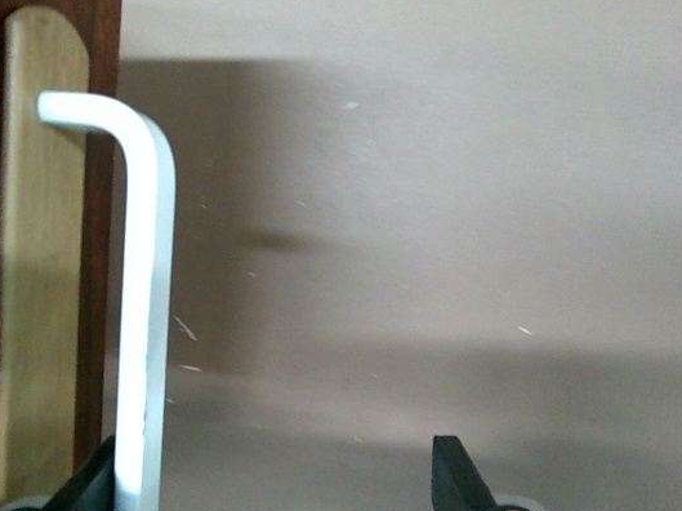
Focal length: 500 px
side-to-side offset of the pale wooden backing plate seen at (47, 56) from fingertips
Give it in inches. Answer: Something like 2.3 inches left.
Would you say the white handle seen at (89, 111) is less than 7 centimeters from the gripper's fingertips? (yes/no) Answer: no
